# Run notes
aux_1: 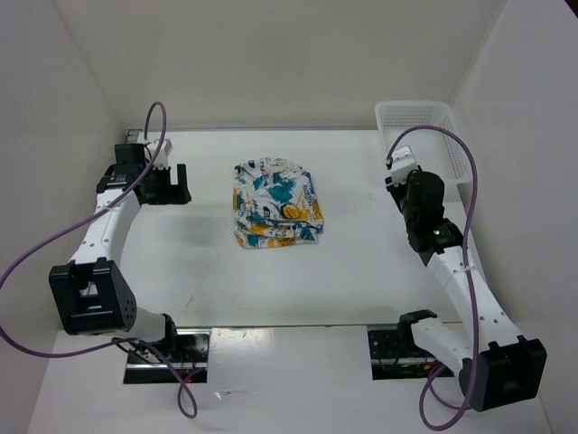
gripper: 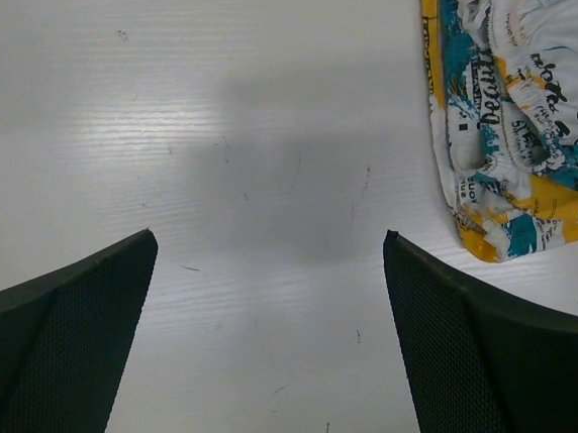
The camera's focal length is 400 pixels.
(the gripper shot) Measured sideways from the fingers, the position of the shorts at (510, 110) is 17 centimeters right.
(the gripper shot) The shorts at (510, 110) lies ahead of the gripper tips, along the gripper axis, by 15 centimeters.
